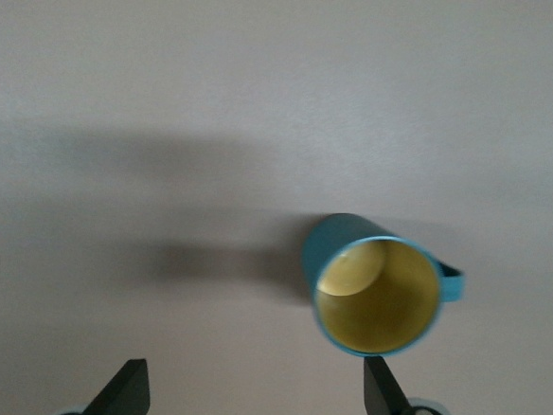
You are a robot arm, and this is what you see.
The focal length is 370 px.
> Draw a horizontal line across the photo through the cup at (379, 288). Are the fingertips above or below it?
Below
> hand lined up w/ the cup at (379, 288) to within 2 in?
No
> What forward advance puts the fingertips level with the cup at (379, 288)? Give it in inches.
6
